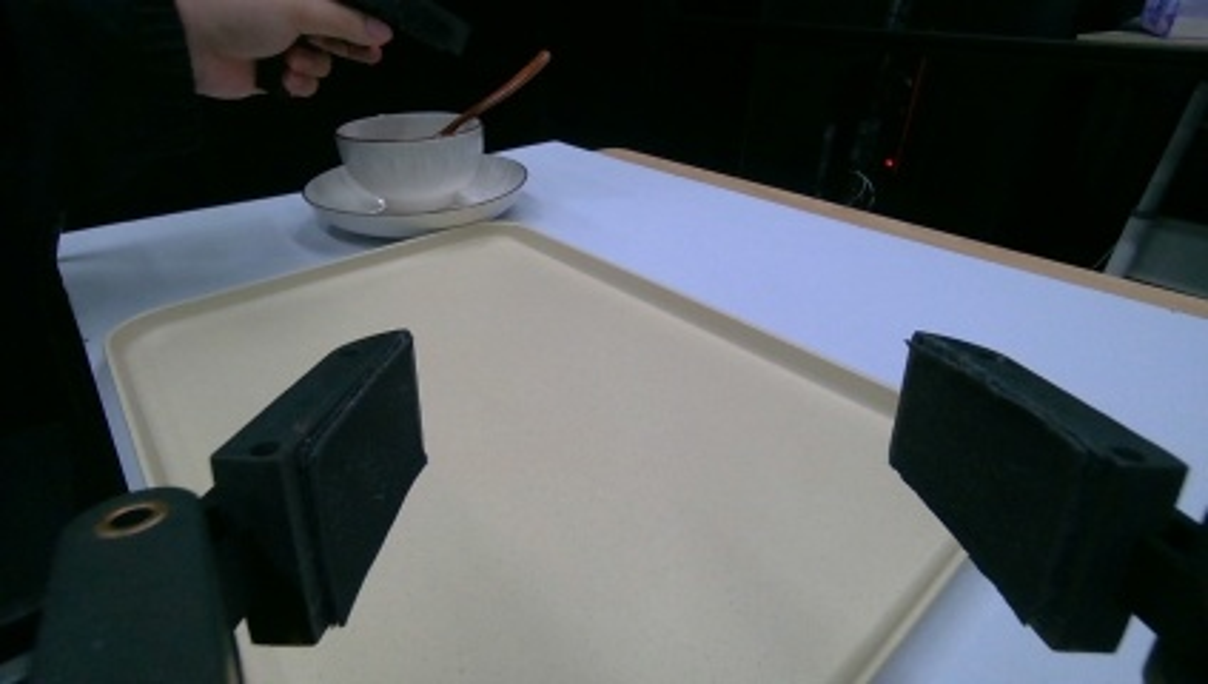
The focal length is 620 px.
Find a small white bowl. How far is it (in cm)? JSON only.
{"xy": [414, 163], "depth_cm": 49.8}
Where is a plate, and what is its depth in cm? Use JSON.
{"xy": [349, 209], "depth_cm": 50.7}
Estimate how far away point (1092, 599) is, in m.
0.07
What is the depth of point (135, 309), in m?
0.40
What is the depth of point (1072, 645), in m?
0.07
